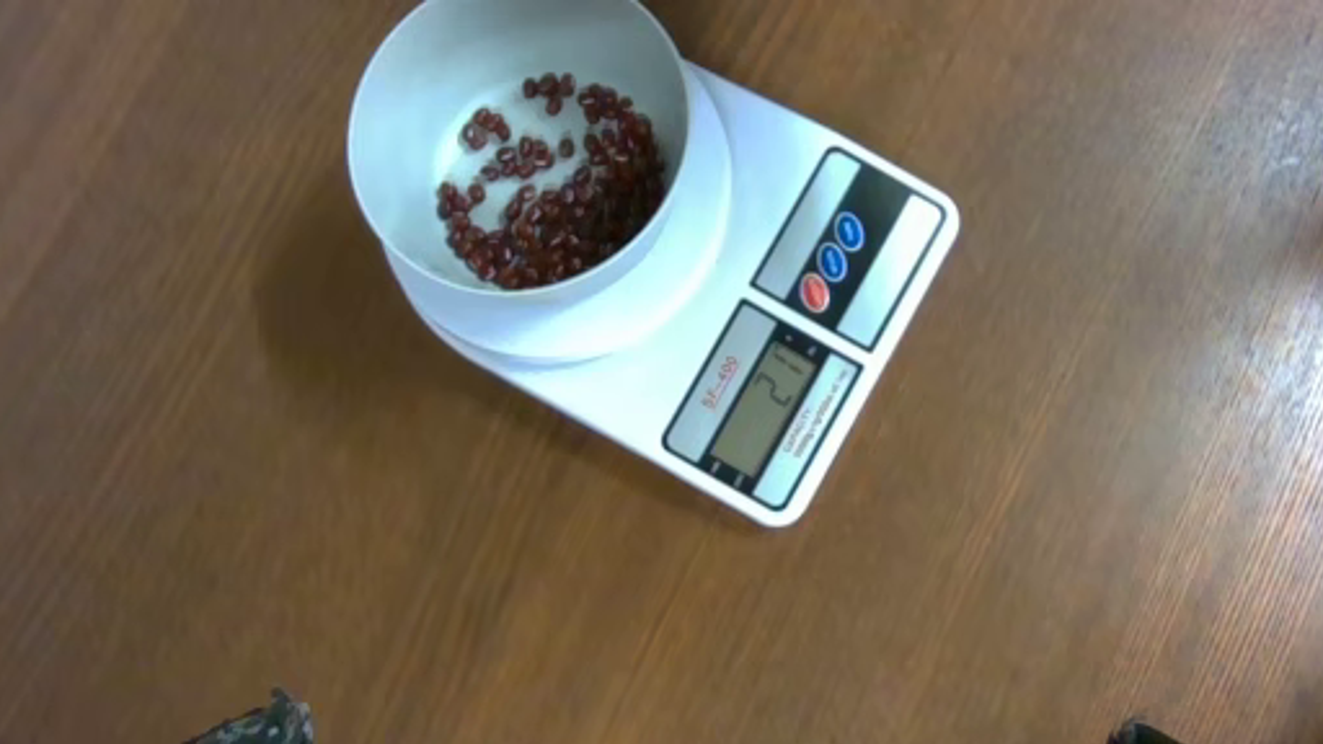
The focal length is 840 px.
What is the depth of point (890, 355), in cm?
33.7
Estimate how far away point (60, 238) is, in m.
0.390
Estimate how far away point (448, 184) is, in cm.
32.9
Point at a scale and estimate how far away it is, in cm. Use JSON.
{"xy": [724, 375], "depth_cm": 33.3}
